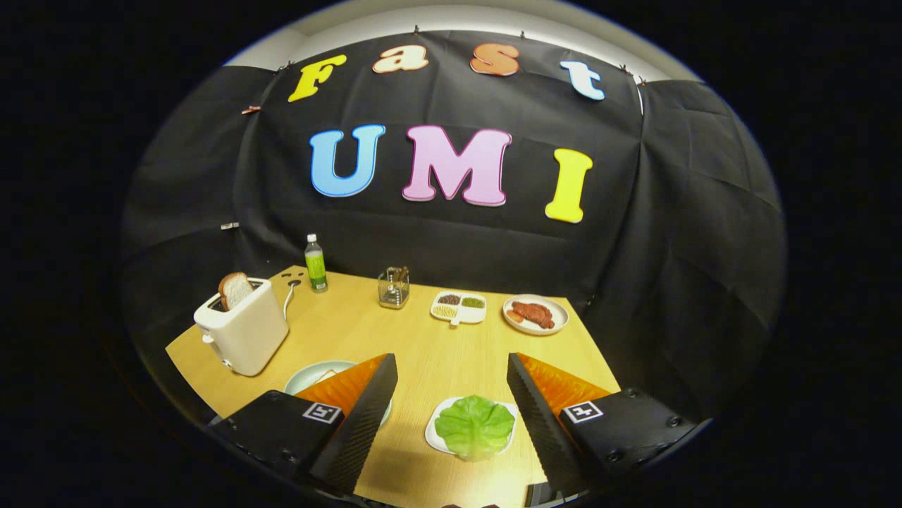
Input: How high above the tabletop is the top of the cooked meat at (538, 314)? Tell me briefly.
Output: It reaches 1.6 inches.
